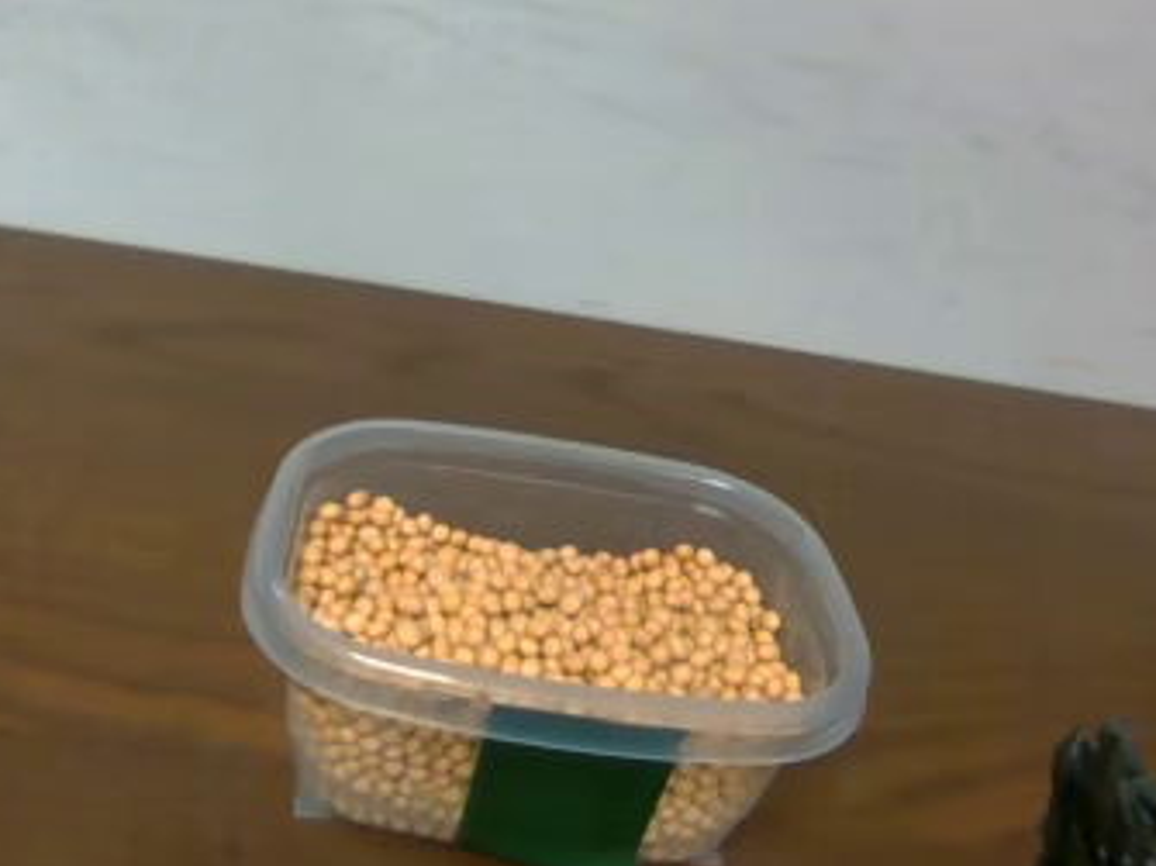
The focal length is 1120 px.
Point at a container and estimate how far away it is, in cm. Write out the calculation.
Position in the image: (388, 709)
Endpoints: (243, 607), (866, 685)
Size in pixels = √((866 − 243)² + (685 − 607)²) = 628 px
Real size ≈ 15.3 cm
Distance = focal length × real size / size in pixels = 1120 × 15.3 / 628 = 27.3 cm
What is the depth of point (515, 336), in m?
0.588
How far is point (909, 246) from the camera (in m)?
0.614
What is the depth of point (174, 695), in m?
0.333
